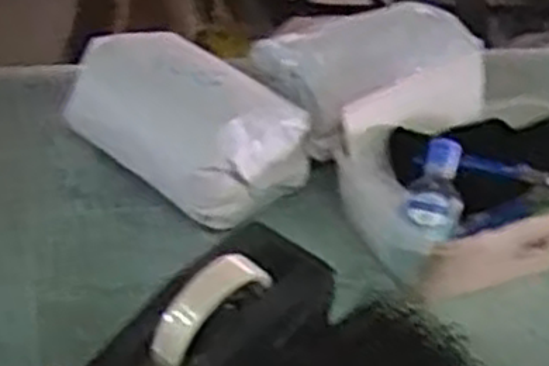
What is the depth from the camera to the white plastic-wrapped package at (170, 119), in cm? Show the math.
Edge pixels: (86, 47), (304, 185)
True size across the line of sight ≈ 22.5 cm
Apparent size = √((304 − 86)² + (185 − 47)²) = 258 px
Focal length ≈ 960 px
Distance from the camera = focal length × true size ÷ apparent size = 960 × 22.5 ÷ 258 = 83.7 cm
